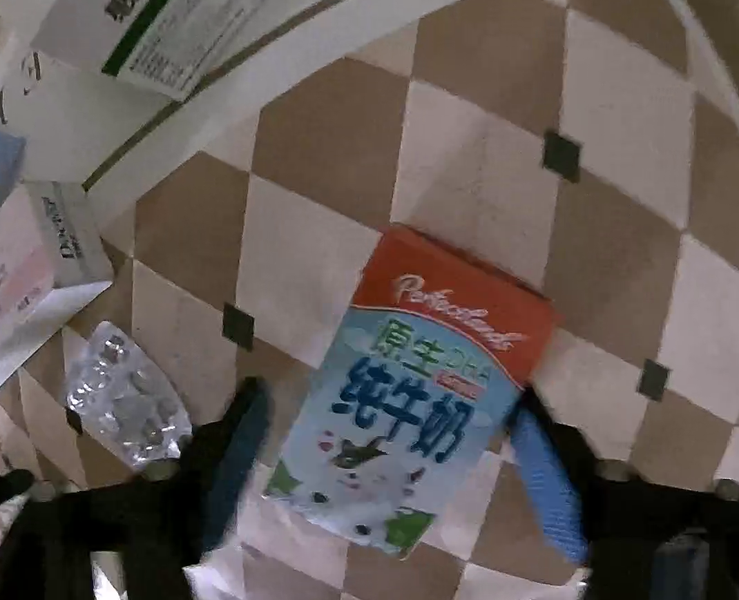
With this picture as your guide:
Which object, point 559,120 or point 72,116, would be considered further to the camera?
point 72,116

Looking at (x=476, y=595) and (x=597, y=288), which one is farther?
(x=476, y=595)

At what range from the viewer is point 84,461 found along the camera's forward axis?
0.182 metres

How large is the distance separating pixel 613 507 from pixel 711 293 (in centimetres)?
10.4

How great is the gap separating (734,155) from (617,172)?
0.181ft

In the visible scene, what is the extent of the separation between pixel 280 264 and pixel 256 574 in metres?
0.153

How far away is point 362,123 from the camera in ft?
0.428

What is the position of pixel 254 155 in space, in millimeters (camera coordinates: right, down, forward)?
(-40, -50, 138)

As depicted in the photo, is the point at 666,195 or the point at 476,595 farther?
the point at 476,595

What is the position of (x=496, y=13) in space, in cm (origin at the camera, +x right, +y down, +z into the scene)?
(4.3, -9.7, 11.5)

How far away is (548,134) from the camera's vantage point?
0.395 feet

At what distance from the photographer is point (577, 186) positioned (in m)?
0.122

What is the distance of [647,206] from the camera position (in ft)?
0.388

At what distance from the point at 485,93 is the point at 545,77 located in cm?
2.2

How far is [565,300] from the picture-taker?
5.11 inches

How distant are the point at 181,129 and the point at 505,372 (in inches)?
5.52

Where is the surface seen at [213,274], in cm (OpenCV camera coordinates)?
(-5.7, -0.9, 14.8)

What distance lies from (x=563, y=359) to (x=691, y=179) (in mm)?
80

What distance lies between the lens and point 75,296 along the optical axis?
0.147m

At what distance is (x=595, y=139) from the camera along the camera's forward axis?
0.118m

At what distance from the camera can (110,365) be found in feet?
0.541
